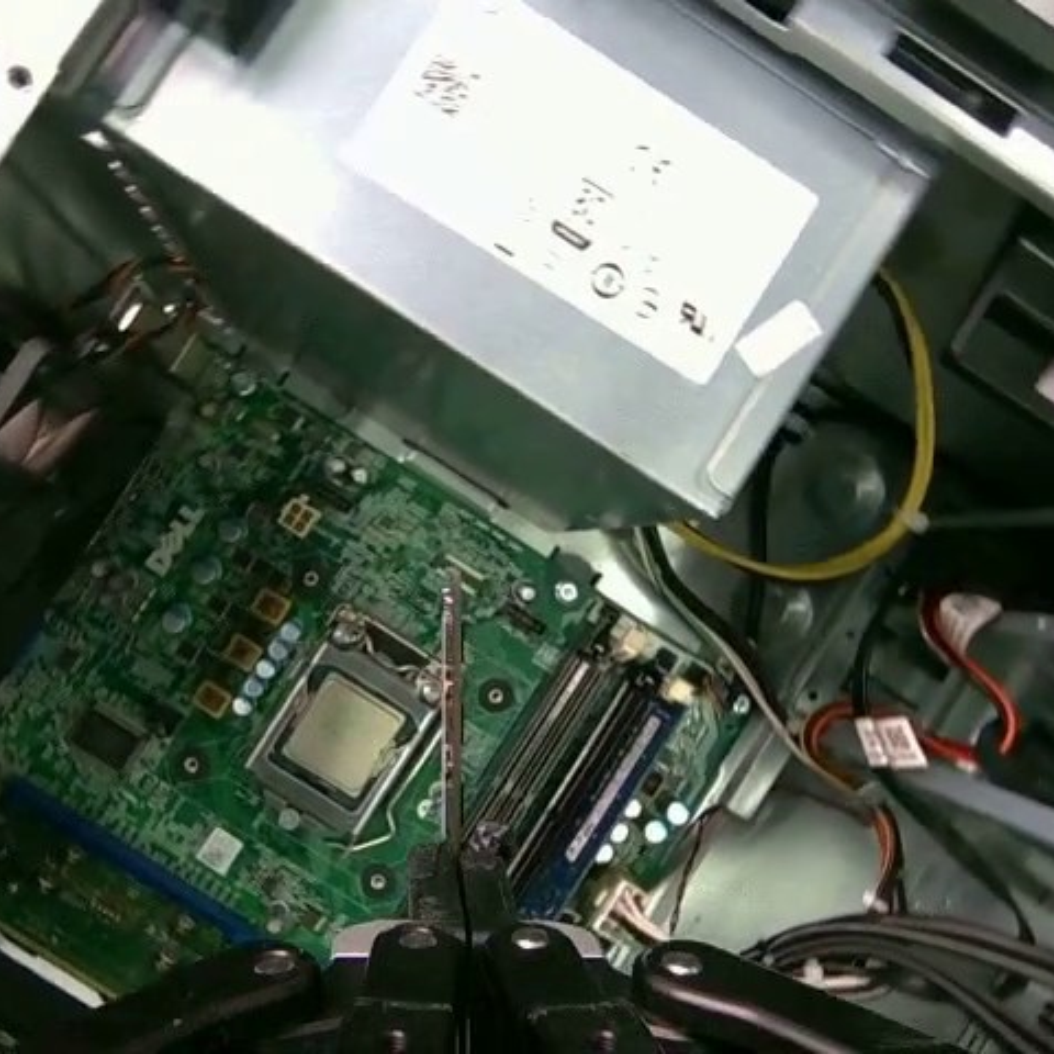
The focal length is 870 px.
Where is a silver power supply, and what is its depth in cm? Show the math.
Position in the image: (514, 198)
Edge pixels: (265, 41), (805, 379)
Size in pixels = sqrt((805 - 265)^2 + (379 - 41)^2) = 637 px
Actual size: about 11.8 cm
Depth = focal length * actual size / size in pixels = 870 * 11.8 / 637 = 16.1 cm
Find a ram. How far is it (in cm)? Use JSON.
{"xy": [607, 780], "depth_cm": 29.0}
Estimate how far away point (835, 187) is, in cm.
16.3
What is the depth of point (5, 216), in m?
0.183
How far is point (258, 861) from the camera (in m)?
0.299
